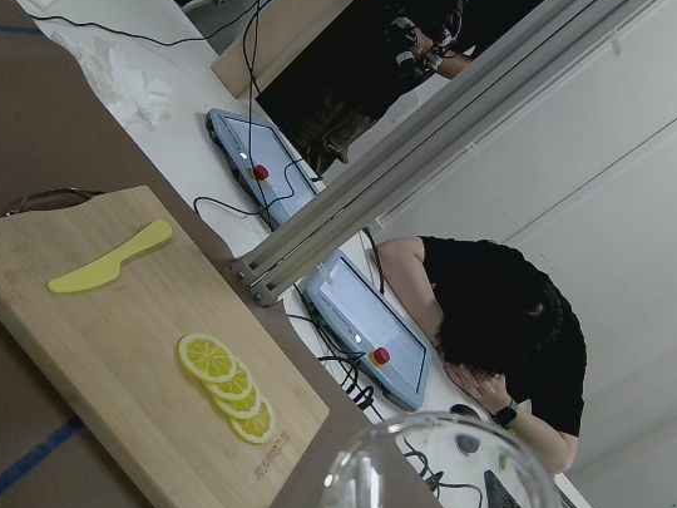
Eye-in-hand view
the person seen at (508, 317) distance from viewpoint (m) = 1.27
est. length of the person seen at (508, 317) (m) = 0.59
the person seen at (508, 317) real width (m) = 0.32
